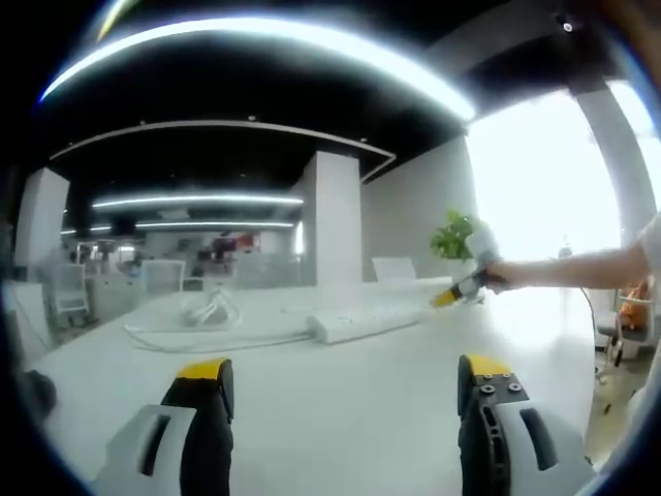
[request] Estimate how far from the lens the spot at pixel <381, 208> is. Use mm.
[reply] 3882 millimeters.
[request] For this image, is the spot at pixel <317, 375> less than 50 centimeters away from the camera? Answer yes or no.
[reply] Yes.
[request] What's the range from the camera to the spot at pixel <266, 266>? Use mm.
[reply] 1425 millimeters.
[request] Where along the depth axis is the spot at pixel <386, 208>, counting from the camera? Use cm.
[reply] 373 centimeters.
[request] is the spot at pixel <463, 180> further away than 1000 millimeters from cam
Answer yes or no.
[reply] Yes.
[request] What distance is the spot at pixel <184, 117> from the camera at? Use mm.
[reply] 2018 millimeters.
